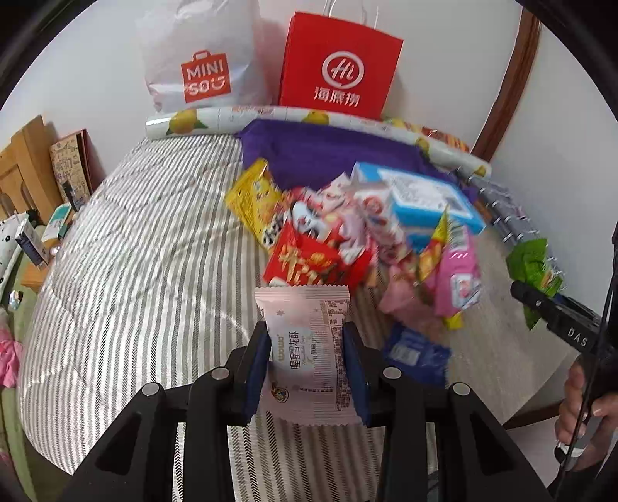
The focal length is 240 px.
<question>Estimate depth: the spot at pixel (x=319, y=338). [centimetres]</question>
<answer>10.9</answer>
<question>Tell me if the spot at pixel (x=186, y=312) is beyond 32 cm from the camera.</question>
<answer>nope</answer>
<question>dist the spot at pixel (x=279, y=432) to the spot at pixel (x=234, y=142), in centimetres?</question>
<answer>41.8</answer>
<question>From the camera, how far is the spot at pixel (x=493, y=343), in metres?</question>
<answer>0.186</answer>
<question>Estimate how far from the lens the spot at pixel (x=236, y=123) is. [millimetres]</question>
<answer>356</answer>
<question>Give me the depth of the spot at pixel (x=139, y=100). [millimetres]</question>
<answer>373</answer>
